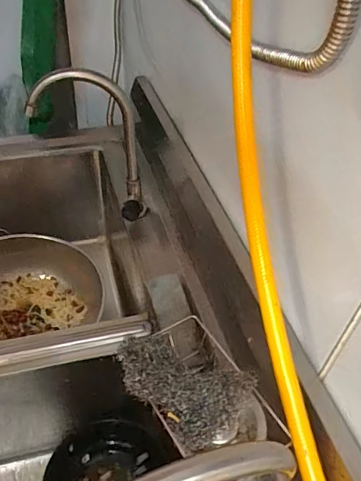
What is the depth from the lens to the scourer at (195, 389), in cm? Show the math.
Edge pixels: (117, 353), (242, 410)
True size parallel to the image plane ≈ 13.1 cm
Apparent size = √((242 − 117)² + (410 − 353)²) = 137 px
Focal length ≈ 430 px
Distance = focal length × true size ÷ apparent size = 430 × 13.1 ÷ 137 = 41.1 cm
